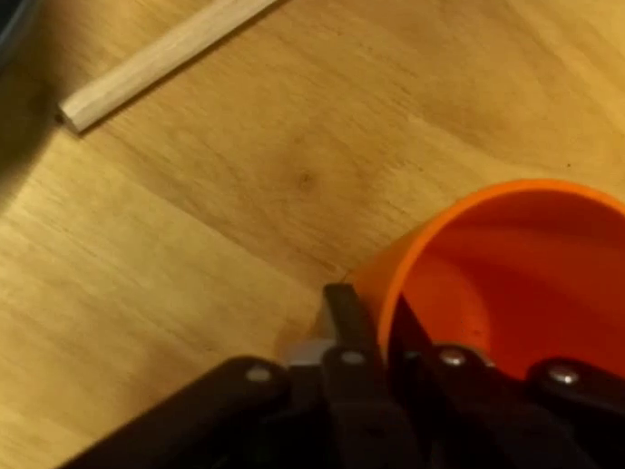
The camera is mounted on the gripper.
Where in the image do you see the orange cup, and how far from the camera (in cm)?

(551, 293), 20 centimetres

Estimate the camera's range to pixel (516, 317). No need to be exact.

22 centimetres

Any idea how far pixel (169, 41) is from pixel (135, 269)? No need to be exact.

8 centimetres

